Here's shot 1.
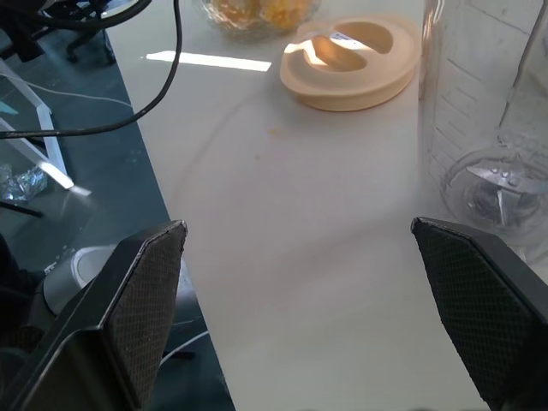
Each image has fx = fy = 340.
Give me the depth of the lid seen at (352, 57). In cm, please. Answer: Roughly 30.7 cm
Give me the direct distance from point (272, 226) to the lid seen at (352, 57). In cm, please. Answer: Roughly 17.5 cm
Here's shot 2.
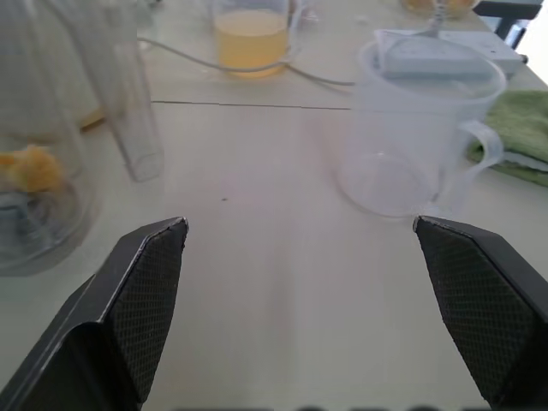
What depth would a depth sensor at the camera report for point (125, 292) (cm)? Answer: Roughly 6.1 cm
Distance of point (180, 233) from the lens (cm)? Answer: Roughly 9.5 cm
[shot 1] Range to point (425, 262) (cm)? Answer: Roughly 9.3 cm
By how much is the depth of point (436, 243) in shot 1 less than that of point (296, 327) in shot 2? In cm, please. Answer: 11.3 cm
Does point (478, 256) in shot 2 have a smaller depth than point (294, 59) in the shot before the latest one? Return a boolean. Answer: True
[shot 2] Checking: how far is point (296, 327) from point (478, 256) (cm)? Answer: Roughly 14.6 cm
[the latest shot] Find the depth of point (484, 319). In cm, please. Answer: Roughly 6.8 cm
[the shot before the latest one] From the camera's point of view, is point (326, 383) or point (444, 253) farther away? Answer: Point (326, 383)
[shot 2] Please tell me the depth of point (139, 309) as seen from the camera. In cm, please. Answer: Roughly 6.6 cm
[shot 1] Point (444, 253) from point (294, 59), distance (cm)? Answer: Roughly 29.3 cm
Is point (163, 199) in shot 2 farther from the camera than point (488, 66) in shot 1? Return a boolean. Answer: True
